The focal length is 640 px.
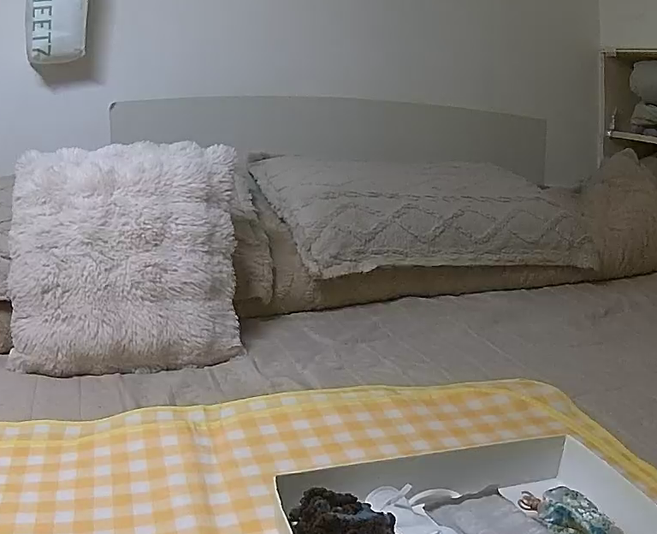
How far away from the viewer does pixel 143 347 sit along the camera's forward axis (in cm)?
88.0

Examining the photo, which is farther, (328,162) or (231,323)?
(328,162)

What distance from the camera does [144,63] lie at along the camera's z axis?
132.6cm

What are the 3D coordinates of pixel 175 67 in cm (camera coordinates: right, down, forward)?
(-32.0, -45.9, 135.4)

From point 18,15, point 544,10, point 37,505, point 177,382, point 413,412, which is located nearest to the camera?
point 37,505

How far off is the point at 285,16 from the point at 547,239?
764 millimetres

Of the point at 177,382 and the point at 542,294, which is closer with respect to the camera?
the point at 177,382

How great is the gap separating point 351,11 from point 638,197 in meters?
0.85

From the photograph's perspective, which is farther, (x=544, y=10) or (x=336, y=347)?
(x=544, y=10)

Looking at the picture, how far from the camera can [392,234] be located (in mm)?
1217

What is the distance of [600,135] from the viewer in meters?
1.83

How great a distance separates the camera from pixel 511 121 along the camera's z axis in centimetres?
170.1

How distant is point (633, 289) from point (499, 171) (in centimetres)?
42.3

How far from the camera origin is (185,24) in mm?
1339

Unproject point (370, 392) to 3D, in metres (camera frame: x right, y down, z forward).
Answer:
(0.055, 0.160, 0.810)

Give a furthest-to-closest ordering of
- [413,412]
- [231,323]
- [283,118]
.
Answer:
1. [283,118]
2. [231,323]
3. [413,412]

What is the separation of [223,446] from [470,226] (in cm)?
79.1

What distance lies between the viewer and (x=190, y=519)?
1.786ft

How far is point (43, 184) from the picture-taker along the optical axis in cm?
93.1

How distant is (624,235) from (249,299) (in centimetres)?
93.9

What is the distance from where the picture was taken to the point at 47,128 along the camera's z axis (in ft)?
4.18

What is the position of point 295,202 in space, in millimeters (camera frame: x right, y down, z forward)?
(-62, -128, 1254)

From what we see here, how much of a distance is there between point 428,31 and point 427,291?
0.73 metres
